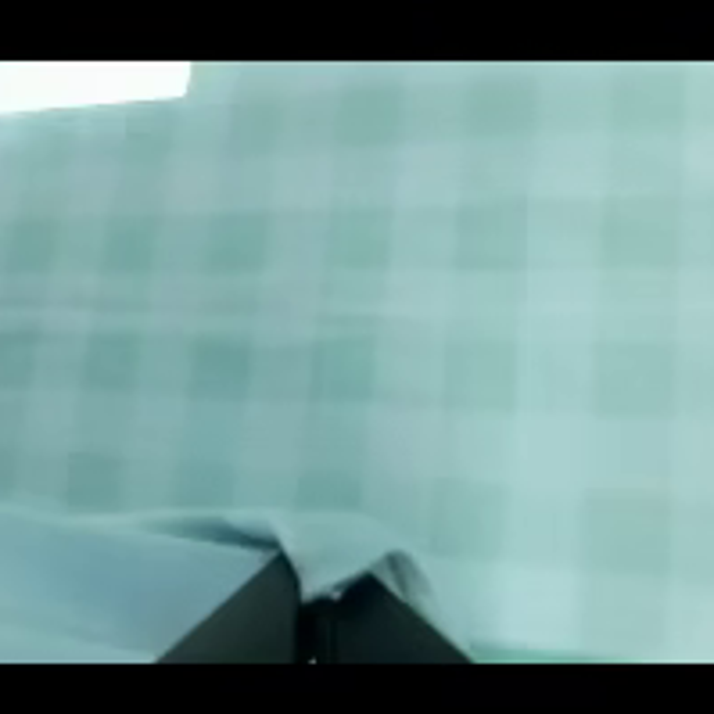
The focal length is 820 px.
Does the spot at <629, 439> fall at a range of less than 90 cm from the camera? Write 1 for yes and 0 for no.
1
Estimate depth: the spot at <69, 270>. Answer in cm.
55.9 cm.
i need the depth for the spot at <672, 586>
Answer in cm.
41.3 cm.
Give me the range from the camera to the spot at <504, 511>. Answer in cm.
44.6 cm.
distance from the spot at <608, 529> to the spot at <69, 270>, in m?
0.381 m.
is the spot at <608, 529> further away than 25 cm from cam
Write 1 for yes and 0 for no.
1
